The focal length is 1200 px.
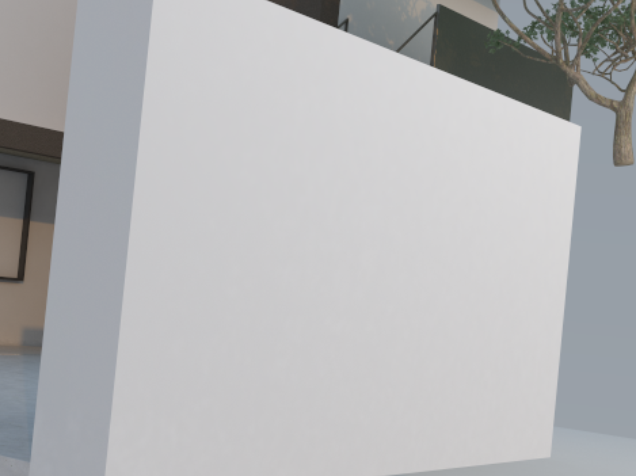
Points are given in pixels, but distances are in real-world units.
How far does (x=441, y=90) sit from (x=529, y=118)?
3.61ft

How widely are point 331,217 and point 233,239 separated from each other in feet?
2.48

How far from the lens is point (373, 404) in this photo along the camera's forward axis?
662 centimetres

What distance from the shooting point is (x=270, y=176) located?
5.84 meters

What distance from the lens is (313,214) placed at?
6.12m

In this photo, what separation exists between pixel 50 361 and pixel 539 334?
12.8ft

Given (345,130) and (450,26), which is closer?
(345,130)

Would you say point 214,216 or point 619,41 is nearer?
point 214,216

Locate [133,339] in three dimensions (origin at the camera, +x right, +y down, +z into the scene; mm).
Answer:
(-792, 439, 5175)

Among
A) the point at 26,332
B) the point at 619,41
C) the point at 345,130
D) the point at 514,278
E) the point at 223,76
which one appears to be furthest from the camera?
the point at 26,332

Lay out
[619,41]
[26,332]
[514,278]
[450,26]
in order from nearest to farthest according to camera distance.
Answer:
1. [514,278]
2. [619,41]
3. [450,26]
4. [26,332]

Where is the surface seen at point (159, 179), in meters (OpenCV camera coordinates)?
(-0.69, -0.25, 5.25)

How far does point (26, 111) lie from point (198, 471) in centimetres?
935

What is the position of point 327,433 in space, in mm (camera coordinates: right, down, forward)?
(51, 1032, 6299)

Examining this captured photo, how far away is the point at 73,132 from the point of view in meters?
5.41

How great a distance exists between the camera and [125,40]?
5.26 metres

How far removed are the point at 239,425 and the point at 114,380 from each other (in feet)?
2.81

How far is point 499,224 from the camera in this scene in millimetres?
7638

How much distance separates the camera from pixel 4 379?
9.20 meters

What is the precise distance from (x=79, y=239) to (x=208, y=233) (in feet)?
1.91

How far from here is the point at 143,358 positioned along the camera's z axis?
17.1ft

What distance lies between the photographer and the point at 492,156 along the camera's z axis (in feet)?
24.7

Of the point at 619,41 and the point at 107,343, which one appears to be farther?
the point at 619,41
